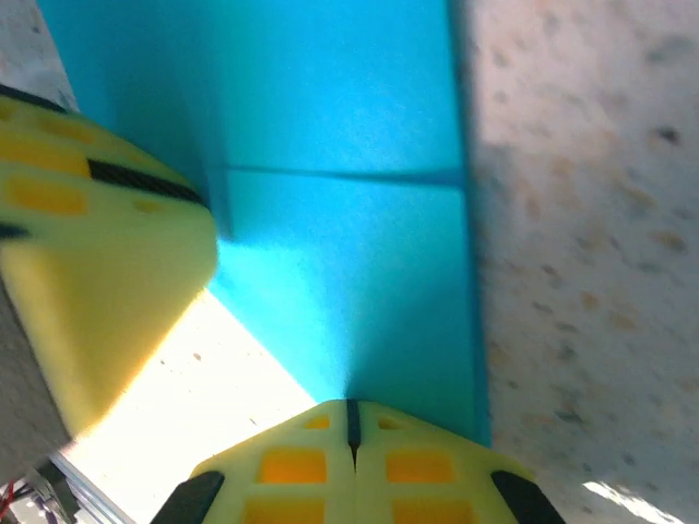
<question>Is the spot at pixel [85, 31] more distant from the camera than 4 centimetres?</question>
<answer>Yes.</answer>
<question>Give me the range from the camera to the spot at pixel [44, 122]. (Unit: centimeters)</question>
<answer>8.3 centimetres.</answer>
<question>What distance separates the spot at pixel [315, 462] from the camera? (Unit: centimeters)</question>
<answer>6.7 centimetres.</answer>
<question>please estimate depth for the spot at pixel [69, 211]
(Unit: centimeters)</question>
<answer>6.4 centimetres.</answer>
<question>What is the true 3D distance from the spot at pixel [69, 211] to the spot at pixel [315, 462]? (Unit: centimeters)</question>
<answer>5.4 centimetres.</answer>
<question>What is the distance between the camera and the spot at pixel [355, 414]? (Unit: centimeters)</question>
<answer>8.2 centimetres.</answer>
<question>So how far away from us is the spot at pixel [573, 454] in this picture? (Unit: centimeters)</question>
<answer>6.8 centimetres.</answer>
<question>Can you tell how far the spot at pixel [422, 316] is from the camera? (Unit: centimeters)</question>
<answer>7.1 centimetres.</answer>
